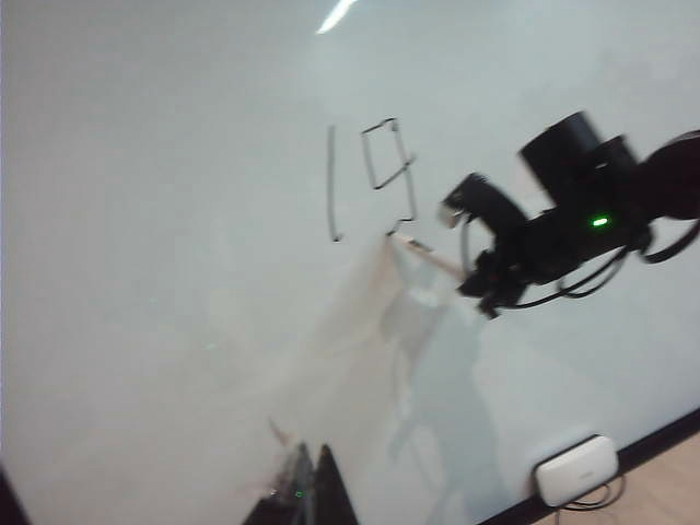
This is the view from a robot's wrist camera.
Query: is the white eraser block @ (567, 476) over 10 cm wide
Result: No.
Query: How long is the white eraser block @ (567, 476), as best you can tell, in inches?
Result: Around 5.0 in.
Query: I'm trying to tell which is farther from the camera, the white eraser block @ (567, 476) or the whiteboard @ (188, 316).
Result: The white eraser block.
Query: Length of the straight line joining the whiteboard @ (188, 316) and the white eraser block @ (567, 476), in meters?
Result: Around 0.553 m.
